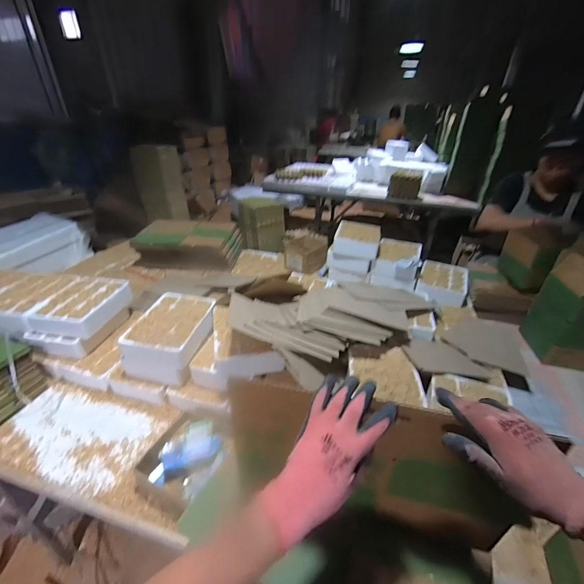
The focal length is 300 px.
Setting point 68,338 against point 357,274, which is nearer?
point 68,338

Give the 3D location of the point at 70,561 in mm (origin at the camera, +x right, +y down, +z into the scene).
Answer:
(-805, 979, 1080)

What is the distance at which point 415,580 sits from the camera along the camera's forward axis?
1.430ft

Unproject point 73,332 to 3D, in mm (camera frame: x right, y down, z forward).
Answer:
(-655, 122, 888)

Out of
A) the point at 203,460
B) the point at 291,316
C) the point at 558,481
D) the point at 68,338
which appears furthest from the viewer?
the point at 68,338

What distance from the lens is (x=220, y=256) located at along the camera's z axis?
52.04 inches

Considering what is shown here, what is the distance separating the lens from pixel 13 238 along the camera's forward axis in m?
1.330

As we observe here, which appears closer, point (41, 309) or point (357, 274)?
point (41, 309)

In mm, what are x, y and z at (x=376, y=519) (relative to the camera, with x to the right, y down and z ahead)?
(135, 365, 477)

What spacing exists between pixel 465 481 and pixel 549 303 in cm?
88.7

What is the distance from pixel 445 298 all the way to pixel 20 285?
5.021ft

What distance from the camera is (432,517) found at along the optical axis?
448mm

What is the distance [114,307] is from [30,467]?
0.473m

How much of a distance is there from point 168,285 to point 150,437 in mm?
641

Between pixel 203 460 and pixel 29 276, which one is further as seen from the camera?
pixel 29 276

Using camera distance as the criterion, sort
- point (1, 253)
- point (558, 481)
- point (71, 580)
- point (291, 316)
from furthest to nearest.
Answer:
point (1, 253) → point (71, 580) → point (291, 316) → point (558, 481)

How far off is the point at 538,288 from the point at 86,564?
193.6cm

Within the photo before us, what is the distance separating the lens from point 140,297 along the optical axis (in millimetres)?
1158

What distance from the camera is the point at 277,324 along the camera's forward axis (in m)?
0.784

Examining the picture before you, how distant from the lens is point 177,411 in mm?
844

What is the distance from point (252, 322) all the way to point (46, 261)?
4.160 feet

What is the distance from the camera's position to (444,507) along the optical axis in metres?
0.442

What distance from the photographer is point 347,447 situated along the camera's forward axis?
13.27 inches
